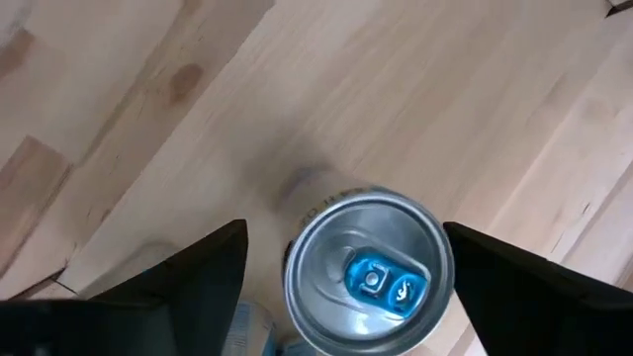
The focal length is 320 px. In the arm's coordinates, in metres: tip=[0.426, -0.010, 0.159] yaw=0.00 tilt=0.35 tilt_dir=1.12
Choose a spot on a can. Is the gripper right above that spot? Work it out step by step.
Can: at (370, 270)
Spot straight below the gripper: (353, 232)
Offset right in the picture ≈ 0.003 m
Offset up in the picture ≈ -0.009 m
Picture right, in the arm's axes = (cos(yaw), sin(yaw)) = (cos(0.00), sin(0.00)) = (1.000, 0.000)
Picture up, in the arm's axes = (-sin(yaw), cos(yaw)) = (0.000, 1.000)
Move = offset right * picture right + offset up * picture up = 0.003 * (1.000, 0.000) + (-0.009) * (0.000, 1.000) = (0.003, -0.009) m
New position = tip + move = (0.426, -0.010) + (0.003, -0.009) = (0.429, -0.019) m
Distance to move = sqrt(0.003^2 + (-0.009)^2) = 0.009 m
Lined up (within 0.02 m)? 0.009 < 0.02, so yes
